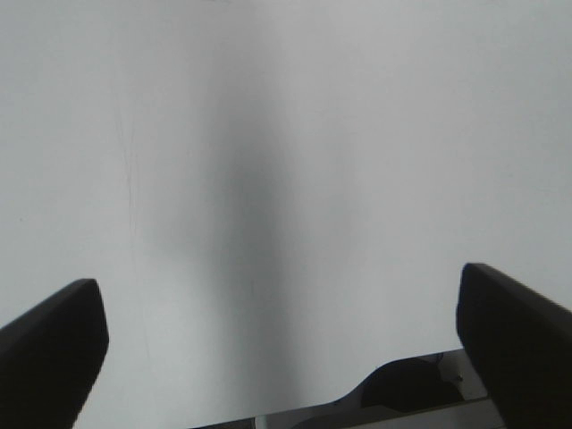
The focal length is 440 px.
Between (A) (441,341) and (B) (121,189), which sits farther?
(A) (441,341)

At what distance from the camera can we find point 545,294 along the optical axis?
1.301 feet

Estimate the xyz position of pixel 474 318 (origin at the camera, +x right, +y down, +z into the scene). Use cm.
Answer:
(4.8, 3.2, 11.4)

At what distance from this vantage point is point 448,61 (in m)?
0.387

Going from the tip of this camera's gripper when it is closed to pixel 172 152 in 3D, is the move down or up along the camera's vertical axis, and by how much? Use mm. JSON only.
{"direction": "up", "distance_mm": 65}

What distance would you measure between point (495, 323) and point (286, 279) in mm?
261

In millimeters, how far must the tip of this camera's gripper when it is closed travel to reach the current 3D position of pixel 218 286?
238

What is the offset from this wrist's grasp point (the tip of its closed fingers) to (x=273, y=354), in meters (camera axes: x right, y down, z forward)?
(-0.009, 0.096, 0.233)

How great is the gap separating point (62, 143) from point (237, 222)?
0.470ft

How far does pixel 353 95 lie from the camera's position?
0.372m

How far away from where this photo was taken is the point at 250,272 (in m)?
0.353

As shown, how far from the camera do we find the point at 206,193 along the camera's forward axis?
35.0cm

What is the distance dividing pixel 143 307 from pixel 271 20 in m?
0.250

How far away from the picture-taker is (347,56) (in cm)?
37.1

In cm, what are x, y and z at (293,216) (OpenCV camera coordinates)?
(0.8, 1.8, 36.1)

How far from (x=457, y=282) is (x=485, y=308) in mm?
296

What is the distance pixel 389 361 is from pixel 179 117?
0.864 ft

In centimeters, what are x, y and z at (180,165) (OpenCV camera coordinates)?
(-8.2, -2.3, 34.7)

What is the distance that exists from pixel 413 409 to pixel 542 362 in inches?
12.89

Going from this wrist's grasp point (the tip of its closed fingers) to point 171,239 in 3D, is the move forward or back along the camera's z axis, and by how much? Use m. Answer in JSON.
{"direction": "forward", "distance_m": 0.223}

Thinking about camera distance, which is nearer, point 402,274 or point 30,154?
point 30,154

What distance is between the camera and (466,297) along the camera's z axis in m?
0.117

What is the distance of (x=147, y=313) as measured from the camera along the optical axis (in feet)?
1.115

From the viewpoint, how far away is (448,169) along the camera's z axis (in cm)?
38.4

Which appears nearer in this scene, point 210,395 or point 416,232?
point 210,395
